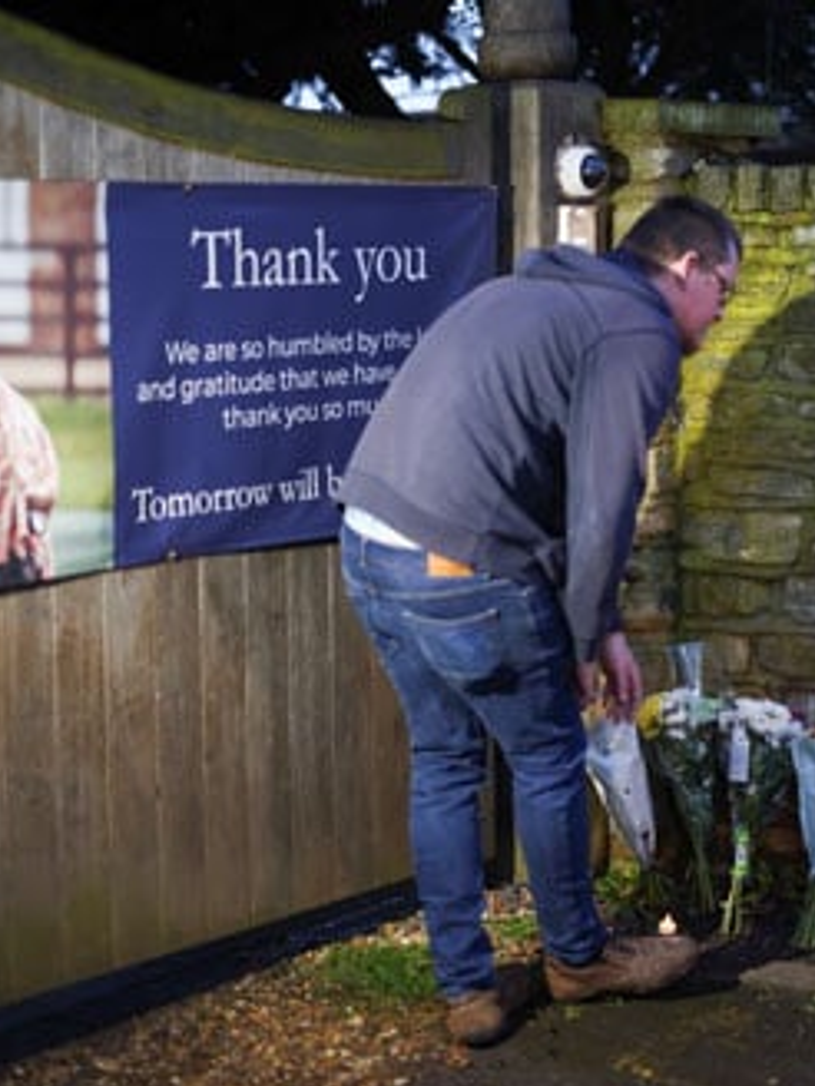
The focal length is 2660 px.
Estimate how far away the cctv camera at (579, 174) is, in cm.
705.1
